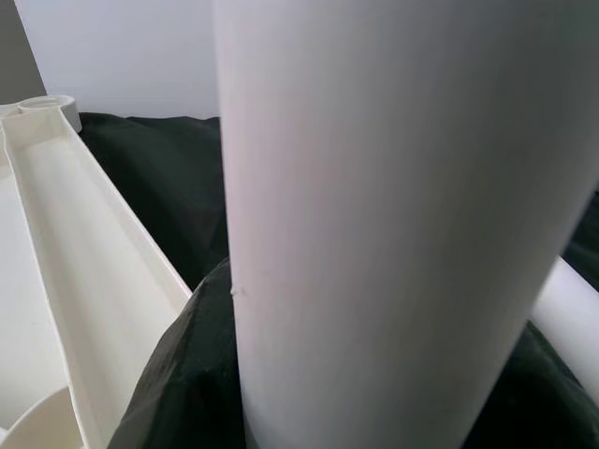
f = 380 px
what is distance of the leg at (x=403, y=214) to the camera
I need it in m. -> 0.048
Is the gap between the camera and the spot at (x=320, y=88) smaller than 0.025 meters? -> no
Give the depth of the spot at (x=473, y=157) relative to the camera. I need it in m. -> 0.045
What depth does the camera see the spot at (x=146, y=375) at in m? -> 0.062
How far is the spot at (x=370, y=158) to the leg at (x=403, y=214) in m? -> 0.009
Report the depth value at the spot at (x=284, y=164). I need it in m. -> 0.048
